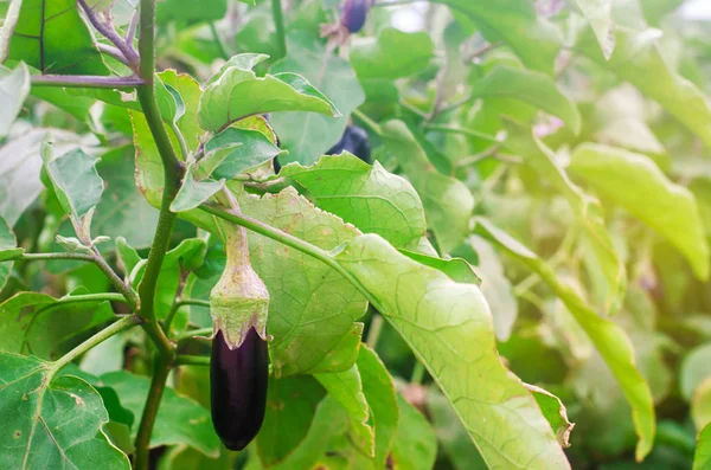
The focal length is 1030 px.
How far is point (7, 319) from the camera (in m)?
0.863
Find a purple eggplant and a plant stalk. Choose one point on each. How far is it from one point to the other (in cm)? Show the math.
Purple eggplant: pixel (238, 388), depth ≈ 74.0 cm
Plant stalk: pixel (96, 340), depth ≈ 76.2 cm
Offset in the image plane ≈ 11.2 cm
Depth offset = 76.2 - 74.0 = 2.2 cm
Total distance = sqrt(offset in the image plane^2 + depth offset^2) = sqrt(11.2^2 + 2.2^2) = 11.4 cm
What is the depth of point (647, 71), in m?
1.135
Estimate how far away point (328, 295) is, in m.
0.773
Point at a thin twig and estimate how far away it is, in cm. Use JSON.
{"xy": [87, 82], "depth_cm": 67.4}
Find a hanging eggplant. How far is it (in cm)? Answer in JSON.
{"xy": [238, 345], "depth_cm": 72.7}
